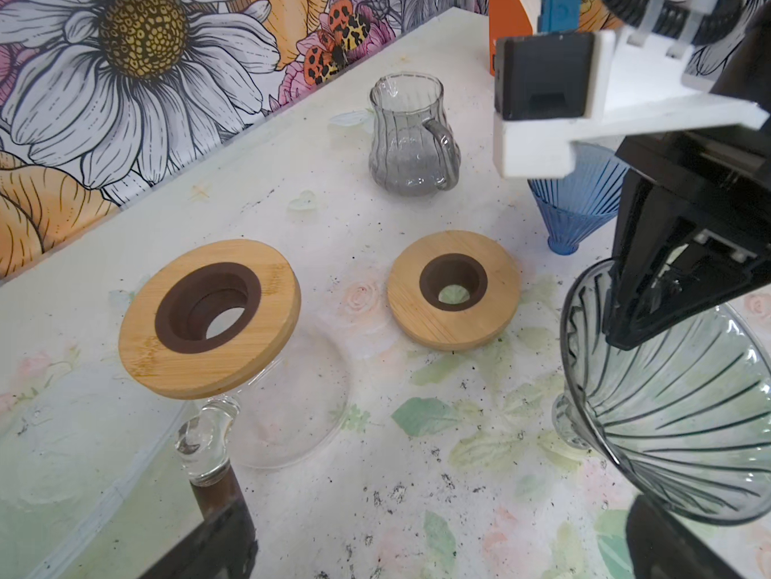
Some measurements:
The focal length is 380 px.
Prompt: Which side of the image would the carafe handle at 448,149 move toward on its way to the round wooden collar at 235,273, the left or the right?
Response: left

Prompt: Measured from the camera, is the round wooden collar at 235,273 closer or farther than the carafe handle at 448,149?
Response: closer

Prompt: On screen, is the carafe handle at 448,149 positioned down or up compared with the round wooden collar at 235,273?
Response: up

